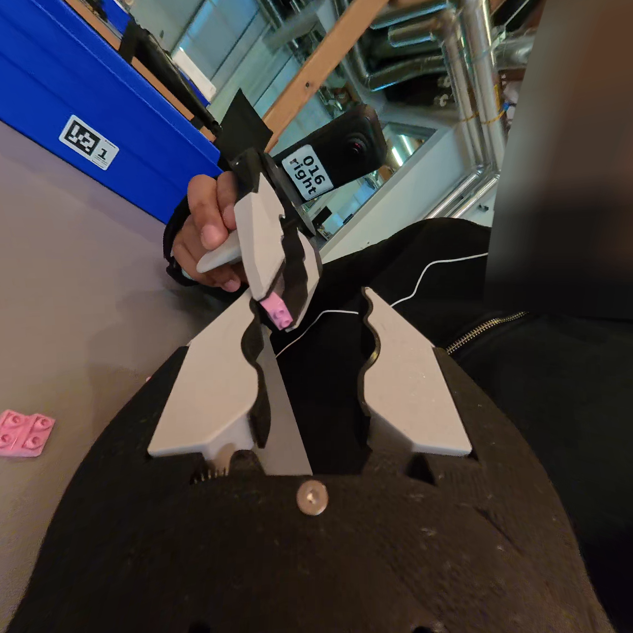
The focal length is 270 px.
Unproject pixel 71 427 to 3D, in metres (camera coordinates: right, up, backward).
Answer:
(-0.113, -0.051, -0.122)

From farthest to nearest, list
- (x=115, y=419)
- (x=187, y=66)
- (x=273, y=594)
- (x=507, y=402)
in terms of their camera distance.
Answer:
(x=187, y=66)
(x=507, y=402)
(x=115, y=419)
(x=273, y=594)

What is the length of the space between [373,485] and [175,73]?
67.15 inches

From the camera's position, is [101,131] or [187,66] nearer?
[101,131]

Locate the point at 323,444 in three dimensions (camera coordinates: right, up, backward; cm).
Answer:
(0.7, -11.5, -23.9)

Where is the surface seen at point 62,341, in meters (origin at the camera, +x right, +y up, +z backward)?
(-0.140, -0.014, -0.146)

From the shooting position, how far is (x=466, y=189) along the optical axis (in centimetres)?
287.7

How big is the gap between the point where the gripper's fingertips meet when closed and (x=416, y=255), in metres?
0.230

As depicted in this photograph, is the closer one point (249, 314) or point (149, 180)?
point (249, 314)

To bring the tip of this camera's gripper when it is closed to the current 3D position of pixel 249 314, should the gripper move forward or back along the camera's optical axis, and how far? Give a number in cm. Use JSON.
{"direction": "back", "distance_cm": 4.4}

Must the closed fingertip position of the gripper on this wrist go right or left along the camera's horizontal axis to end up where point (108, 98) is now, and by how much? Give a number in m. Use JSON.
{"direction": "left", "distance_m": 0.196}

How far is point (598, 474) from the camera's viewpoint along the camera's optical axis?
0.546 ft

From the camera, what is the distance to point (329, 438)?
0.241 metres

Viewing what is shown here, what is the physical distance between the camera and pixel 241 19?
492.5 cm

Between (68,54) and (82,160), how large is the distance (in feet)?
0.279

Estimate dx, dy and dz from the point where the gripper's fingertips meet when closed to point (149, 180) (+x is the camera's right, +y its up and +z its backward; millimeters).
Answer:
(-192, 142, -154)

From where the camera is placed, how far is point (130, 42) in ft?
3.485

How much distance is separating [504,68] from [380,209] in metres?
1.377

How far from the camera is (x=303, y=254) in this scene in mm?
175

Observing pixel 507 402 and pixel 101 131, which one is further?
pixel 101 131

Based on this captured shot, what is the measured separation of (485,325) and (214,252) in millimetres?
225

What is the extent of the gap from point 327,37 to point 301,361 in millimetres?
3010

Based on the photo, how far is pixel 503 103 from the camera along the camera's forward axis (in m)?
2.227

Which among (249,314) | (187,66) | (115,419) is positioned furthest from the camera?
(187,66)

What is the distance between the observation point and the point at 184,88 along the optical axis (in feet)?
3.990

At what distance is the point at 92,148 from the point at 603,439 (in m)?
0.496

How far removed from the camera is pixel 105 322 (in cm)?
17.5
